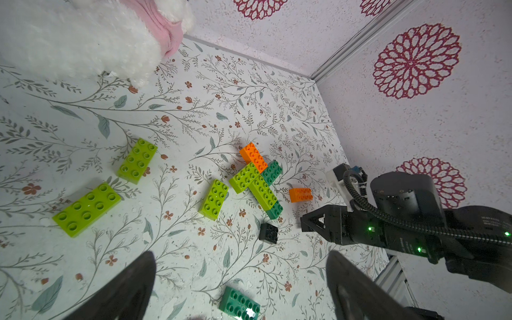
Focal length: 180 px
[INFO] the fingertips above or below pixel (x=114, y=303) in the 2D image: above
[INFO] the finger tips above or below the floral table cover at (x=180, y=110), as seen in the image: below
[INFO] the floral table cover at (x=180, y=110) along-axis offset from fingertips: 316 mm
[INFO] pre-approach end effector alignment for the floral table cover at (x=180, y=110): 132 mm left, then 1 mm up
